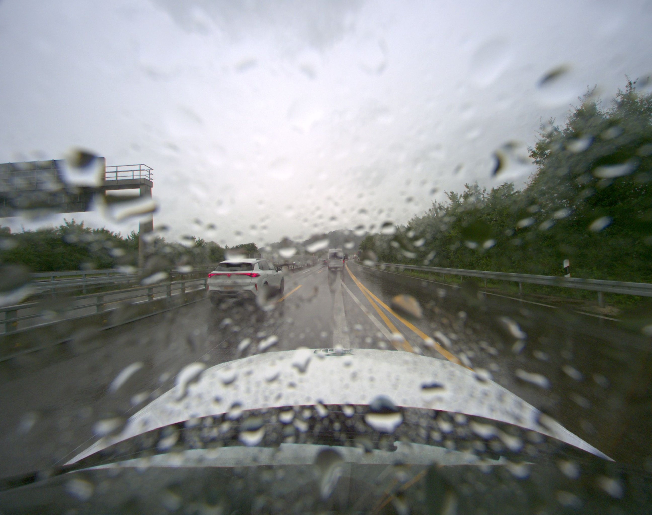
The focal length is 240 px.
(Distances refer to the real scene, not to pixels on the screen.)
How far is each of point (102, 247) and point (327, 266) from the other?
39.9 metres

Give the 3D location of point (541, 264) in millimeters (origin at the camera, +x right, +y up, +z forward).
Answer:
(9876, -376, 11413)

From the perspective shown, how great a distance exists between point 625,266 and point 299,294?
39.3ft

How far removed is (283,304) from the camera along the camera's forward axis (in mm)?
7949

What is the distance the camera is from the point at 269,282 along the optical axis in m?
7.42

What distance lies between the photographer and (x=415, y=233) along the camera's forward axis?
29.9 meters

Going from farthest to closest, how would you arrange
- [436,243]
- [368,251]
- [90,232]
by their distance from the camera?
[368,251] → [90,232] → [436,243]

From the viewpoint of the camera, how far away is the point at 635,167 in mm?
9222

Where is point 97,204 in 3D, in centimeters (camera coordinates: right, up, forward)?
(-1826, 397, 1912)

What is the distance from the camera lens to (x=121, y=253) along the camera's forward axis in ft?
139

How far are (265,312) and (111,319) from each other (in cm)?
357

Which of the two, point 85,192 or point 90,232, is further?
point 90,232

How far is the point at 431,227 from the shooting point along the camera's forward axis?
26569 mm

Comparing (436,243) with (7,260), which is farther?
(7,260)

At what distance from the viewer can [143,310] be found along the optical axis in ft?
22.0

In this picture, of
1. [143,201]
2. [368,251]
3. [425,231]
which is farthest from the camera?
[368,251]

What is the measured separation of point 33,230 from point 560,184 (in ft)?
181

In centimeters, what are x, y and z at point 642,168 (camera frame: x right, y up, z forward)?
(1087, 299, 849)

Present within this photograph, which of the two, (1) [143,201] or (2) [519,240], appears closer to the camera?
(2) [519,240]

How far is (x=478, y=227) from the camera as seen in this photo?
1763 centimetres

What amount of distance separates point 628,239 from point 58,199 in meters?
34.2

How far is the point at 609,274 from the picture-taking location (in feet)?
30.8

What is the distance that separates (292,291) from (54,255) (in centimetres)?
4164
